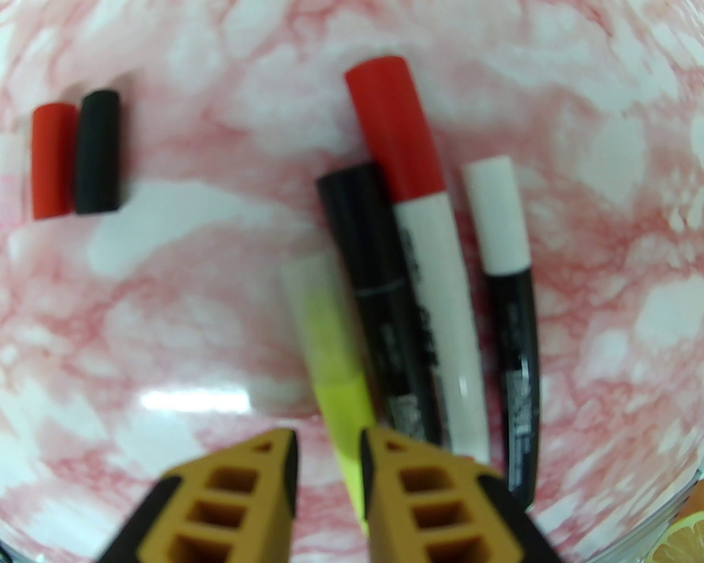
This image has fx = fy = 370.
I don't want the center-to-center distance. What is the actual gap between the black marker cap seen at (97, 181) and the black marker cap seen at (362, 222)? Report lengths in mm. 57
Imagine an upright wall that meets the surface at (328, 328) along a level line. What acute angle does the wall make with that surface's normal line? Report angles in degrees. 16
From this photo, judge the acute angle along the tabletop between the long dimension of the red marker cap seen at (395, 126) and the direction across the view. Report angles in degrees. 74
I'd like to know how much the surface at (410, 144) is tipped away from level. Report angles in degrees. 4
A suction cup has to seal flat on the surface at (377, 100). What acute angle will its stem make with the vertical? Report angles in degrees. 24
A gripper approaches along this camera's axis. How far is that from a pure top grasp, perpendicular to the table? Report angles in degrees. 13
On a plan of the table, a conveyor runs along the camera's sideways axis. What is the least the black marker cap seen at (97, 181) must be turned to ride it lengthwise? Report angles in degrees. 88
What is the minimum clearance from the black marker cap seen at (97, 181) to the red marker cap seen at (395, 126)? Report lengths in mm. 66
